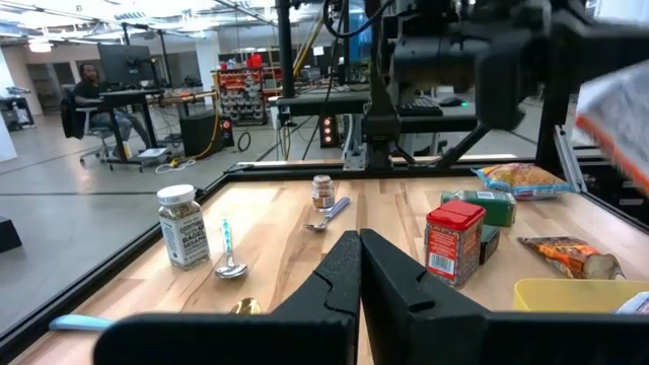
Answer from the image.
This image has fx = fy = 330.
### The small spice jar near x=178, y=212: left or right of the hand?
left

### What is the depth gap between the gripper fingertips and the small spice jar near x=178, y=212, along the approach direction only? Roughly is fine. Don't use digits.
twenty-nine centimetres

